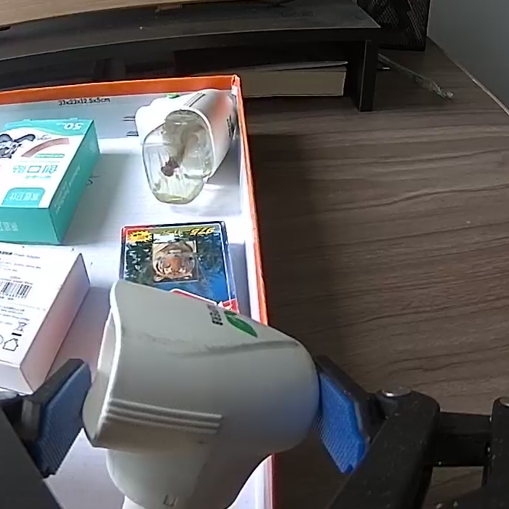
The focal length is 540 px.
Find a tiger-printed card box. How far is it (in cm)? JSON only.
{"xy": [188, 259], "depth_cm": 28.4}
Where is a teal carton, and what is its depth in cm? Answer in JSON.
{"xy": [14, 190], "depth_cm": 31.8}
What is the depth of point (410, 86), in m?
0.466
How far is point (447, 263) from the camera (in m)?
0.299
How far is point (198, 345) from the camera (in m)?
0.111
